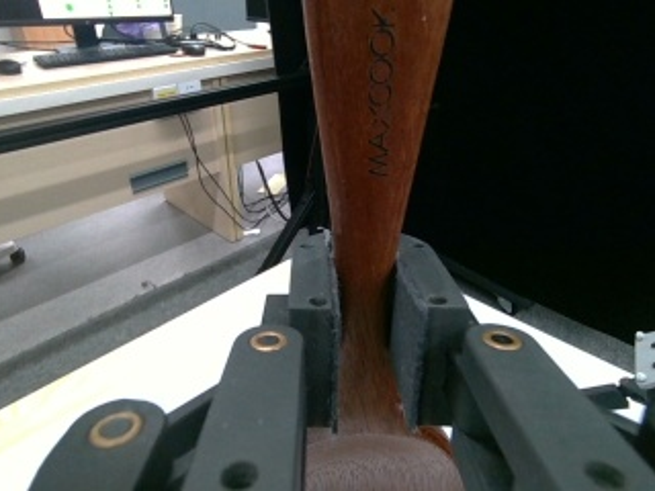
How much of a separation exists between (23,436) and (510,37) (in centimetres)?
105.1

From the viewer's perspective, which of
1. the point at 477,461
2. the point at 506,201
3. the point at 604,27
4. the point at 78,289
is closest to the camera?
the point at 477,461

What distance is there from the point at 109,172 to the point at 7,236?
1.118 ft

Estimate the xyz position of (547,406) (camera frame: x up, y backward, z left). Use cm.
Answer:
(-2.1, -5.7, -2.8)

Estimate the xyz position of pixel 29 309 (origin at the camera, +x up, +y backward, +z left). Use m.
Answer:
(-0.221, -1.473, 1.018)

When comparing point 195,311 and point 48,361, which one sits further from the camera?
point 48,361

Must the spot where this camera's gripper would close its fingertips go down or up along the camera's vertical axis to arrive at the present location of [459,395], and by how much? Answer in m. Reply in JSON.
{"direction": "down", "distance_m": 0.018}

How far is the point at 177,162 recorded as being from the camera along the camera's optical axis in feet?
5.047

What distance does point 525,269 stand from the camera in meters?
1.159

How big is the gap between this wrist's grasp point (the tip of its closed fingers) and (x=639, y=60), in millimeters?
941

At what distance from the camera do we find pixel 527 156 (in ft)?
3.348

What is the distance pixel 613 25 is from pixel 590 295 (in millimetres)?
592

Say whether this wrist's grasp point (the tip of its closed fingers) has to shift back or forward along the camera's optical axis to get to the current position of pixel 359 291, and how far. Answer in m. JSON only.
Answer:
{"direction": "back", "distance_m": 0.020}

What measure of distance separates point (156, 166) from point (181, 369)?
115.2 centimetres

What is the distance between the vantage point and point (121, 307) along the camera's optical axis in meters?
1.496

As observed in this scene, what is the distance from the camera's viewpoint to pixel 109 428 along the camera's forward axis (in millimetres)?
55

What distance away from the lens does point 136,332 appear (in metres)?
1.401

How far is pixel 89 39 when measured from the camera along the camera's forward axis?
1600mm

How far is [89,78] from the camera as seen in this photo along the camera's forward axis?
48.88 inches

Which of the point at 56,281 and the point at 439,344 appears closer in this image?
the point at 439,344

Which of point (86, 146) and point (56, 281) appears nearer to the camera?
point (86, 146)

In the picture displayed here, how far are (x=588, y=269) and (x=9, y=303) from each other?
5.833ft

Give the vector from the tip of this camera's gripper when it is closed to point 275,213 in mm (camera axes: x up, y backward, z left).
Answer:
(153, -1929, 247)

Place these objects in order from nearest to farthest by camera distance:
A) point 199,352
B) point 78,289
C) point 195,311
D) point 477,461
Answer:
point 477,461, point 199,352, point 195,311, point 78,289

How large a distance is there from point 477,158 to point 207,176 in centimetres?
99.1

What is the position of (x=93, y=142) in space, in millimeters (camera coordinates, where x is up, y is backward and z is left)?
(313, -1316, 710)

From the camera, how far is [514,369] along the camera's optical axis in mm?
64
